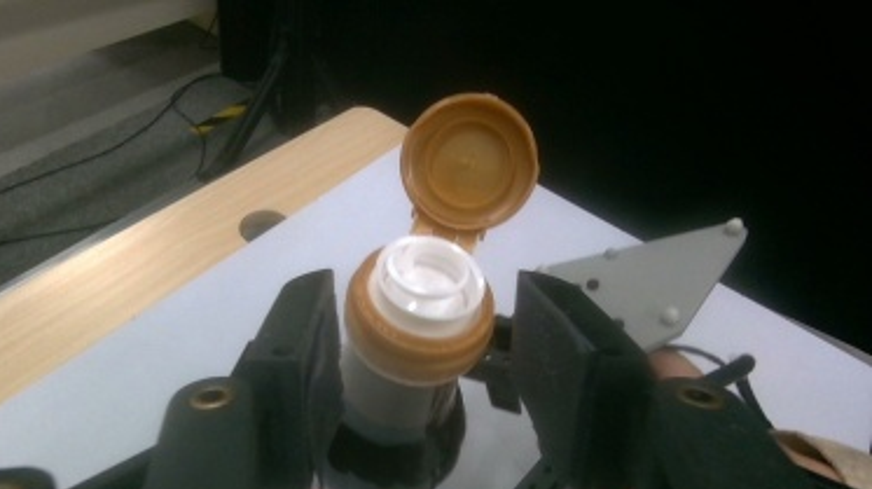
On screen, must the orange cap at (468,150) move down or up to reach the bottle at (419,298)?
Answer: down
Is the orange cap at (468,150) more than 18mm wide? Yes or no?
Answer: yes
